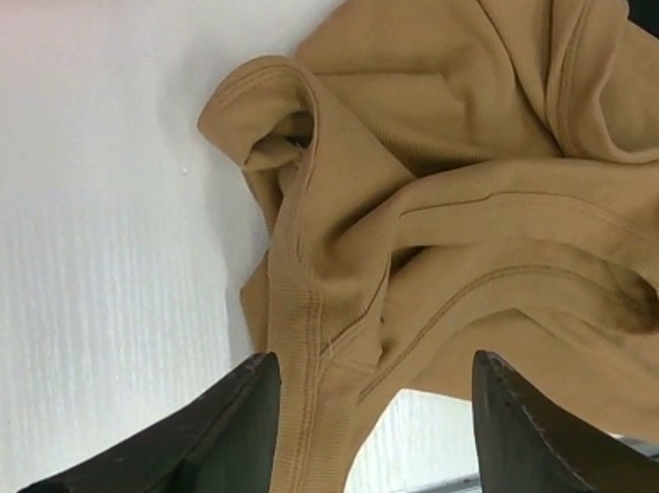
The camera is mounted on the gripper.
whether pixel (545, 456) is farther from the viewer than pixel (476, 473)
No
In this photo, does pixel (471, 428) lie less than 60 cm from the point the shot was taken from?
Yes
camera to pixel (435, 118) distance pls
30.8 cm
